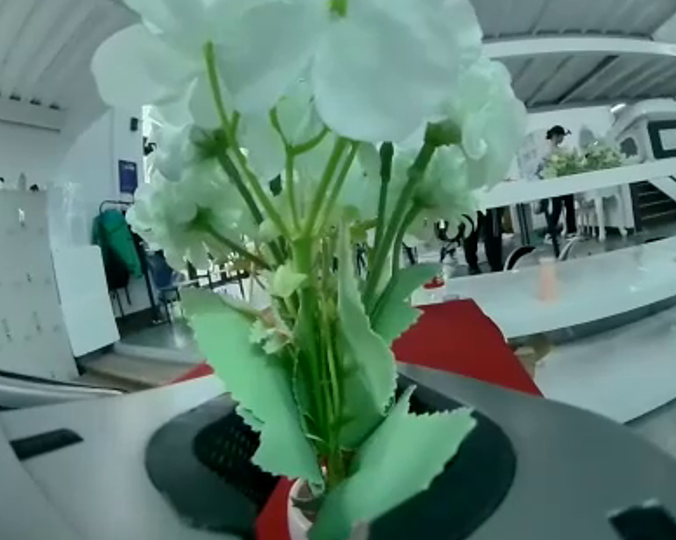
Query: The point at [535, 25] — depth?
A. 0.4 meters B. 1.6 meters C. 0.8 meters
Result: C
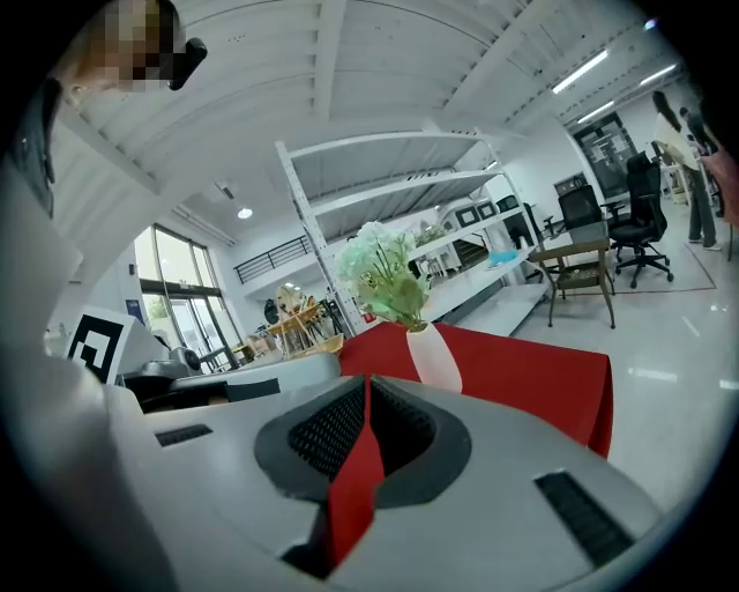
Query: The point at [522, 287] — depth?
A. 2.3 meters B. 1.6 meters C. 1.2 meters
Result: B
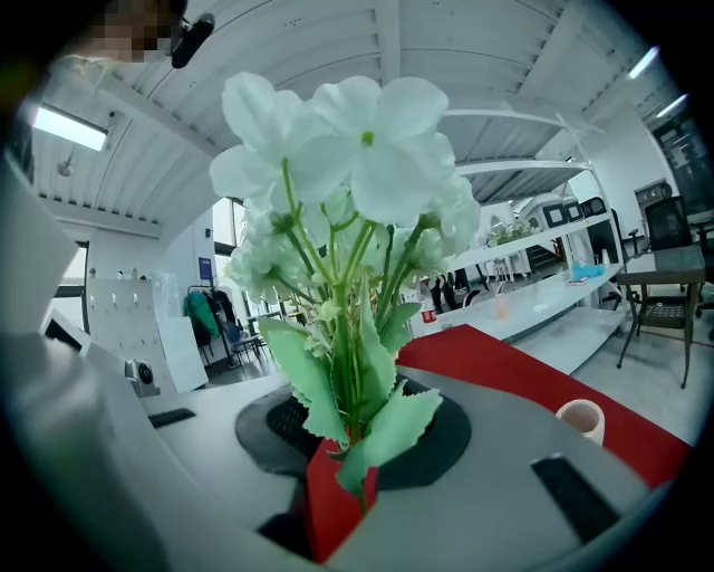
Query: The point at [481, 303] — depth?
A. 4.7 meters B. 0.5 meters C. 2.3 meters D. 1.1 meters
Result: D
